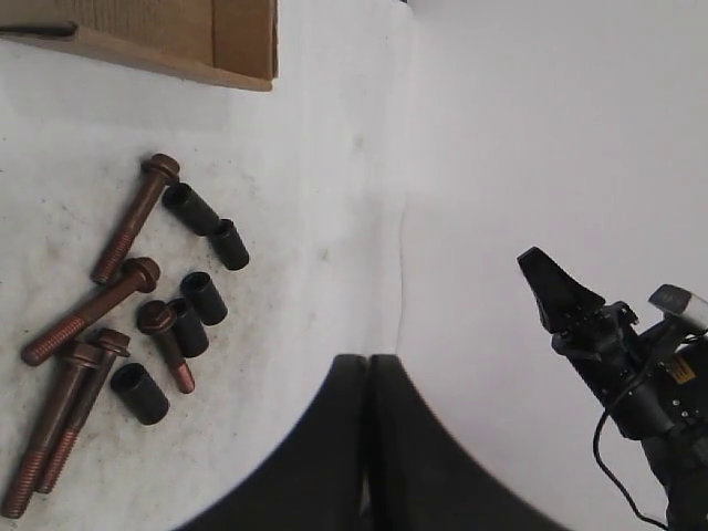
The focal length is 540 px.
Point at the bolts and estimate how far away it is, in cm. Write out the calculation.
Location: (132, 221)
Edge pixels: (110, 281), (166, 156)
Span in the image = √((166 - 110)² + (281 - 156)²) = 137 px
Actual span ≈ 7.0 cm
Distance from the camera = focal length · actual span / span in the image = 540 · 7.0 / 137 = 27.6 cm
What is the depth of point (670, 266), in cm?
64.7
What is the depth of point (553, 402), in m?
0.742
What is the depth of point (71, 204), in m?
0.246
